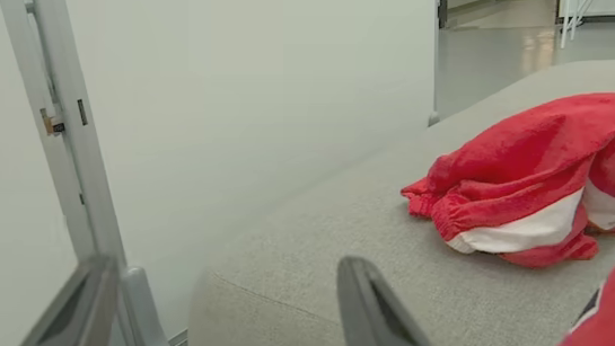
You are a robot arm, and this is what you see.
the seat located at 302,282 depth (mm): 528
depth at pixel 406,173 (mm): 706
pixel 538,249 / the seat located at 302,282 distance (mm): 199
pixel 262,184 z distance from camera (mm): 1007
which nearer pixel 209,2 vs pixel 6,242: pixel 6,242
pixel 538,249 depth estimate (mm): 463
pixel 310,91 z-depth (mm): 1082
